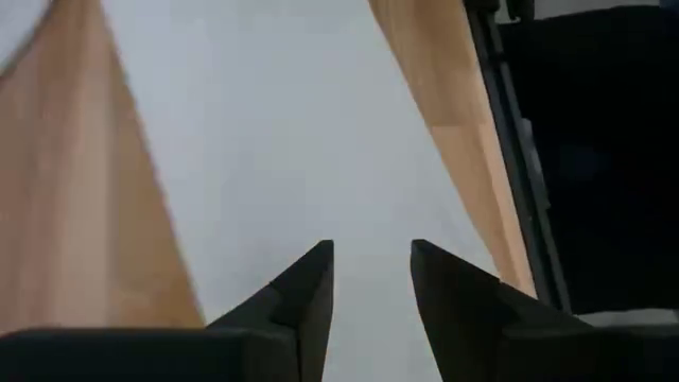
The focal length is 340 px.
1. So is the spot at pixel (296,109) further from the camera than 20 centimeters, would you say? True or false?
False.
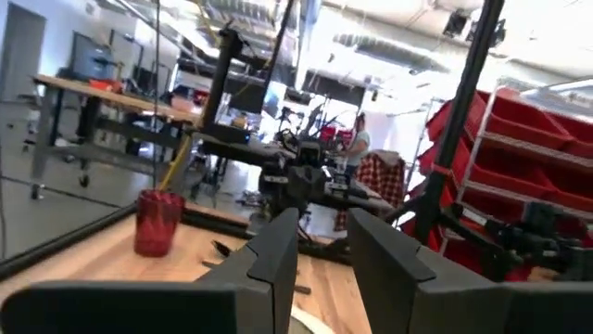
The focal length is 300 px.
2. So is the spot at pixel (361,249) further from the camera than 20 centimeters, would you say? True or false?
False.
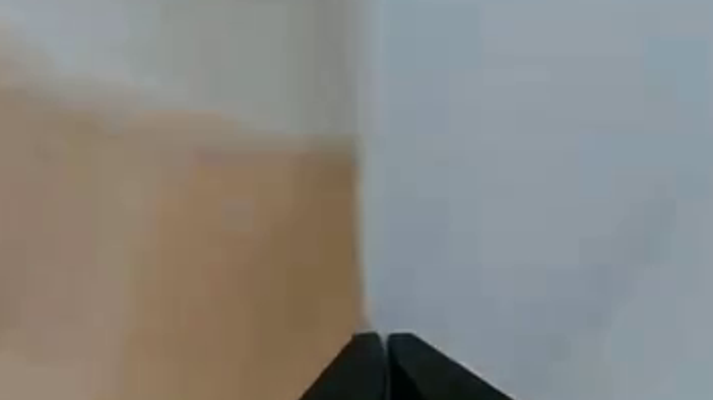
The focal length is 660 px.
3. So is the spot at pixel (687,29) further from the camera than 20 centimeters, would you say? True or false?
True.
